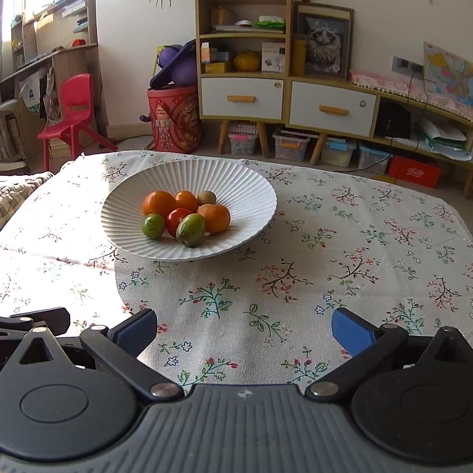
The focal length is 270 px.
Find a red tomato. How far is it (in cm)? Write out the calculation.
Pixel: (178, 218)
Edge pixels: (167, 230), (183, 208)
Span in pixels = √((183 - 167)² + (230 - 208)²) = 27 px
Real span ≈ 2.9 cm
Distance from the camera = focal length × real span / span in pixels = 270 × 2.9 / 27 = 29.0 cm
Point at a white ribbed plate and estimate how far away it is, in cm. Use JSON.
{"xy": [246, 189], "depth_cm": 33.8}
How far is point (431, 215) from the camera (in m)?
0.371
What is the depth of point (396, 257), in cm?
29.4
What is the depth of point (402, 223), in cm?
35.1
